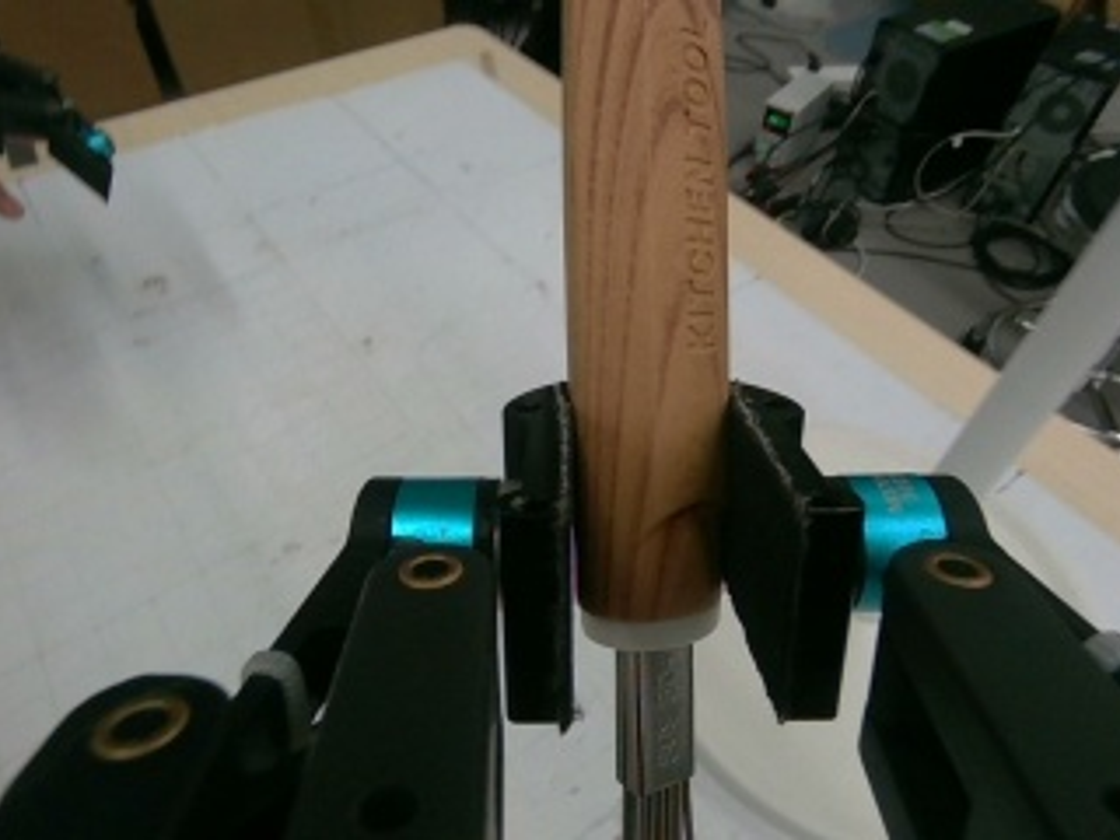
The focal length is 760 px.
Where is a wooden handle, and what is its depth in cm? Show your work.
Pixel: (642, 57)
Edges: (568, 322), (725, 320)
Size in the image = sqrt((725 - 568)**2 + (322 - 320)**2) = 157 px
True size ~ 2.0 cm
Depth = focal length * true size / size in the image = 760 * 2.0 / 157 = 9.7 cm
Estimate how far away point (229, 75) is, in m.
1.830
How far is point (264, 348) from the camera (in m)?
0.458
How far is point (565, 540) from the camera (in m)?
0.080
